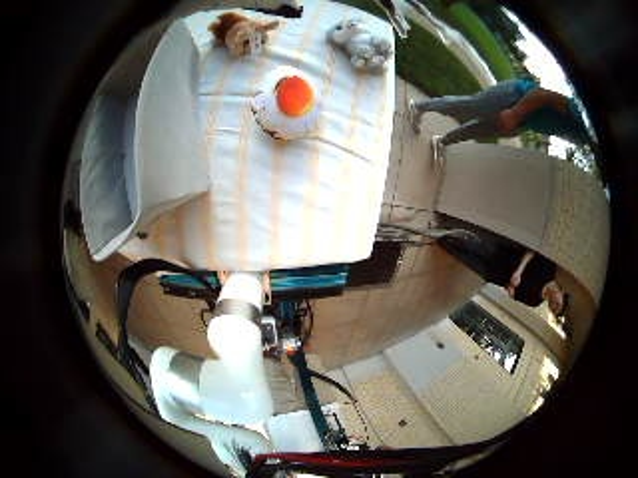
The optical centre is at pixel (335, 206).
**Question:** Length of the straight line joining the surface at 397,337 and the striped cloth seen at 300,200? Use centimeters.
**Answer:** 318.4 centimeters

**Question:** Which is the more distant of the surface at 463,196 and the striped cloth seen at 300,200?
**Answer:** the surface at 463,196

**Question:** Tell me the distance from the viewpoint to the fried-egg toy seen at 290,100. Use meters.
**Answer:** 0.161 meters

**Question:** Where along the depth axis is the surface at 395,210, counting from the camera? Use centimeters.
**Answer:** 128.4 centimeters

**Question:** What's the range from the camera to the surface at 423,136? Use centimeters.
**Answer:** 118.1 centimeters

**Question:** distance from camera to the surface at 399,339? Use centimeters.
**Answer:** 224.4 centimeters

